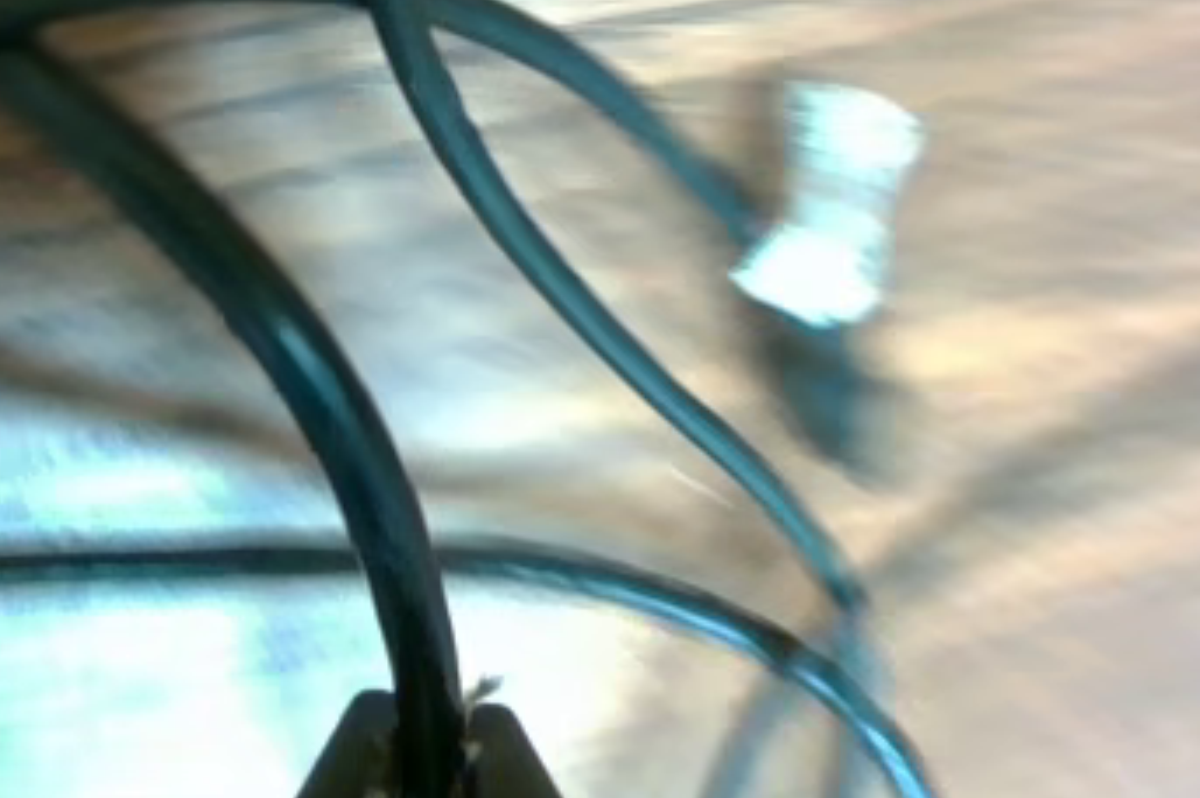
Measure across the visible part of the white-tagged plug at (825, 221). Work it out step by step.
Real size ≈ 2.7 cm
Edge pixels: (798, 320), (862, 91)
Apparent size = √((862 - 798)² + (320 - 91)²) = 238 px
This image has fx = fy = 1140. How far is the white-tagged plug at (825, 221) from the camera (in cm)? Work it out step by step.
Distance from the camera = focal length · real size / apparent size = 1140 · 2.7 / 238 = 12.9 cm
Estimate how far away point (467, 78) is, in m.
0.11
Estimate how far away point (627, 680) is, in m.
0.15
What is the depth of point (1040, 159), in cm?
13.5
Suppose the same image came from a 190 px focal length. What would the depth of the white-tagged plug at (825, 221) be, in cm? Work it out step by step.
Distance from the camera = focal length · real size / apparent size = 190 · 2.7 / 238 = 2.2 cm
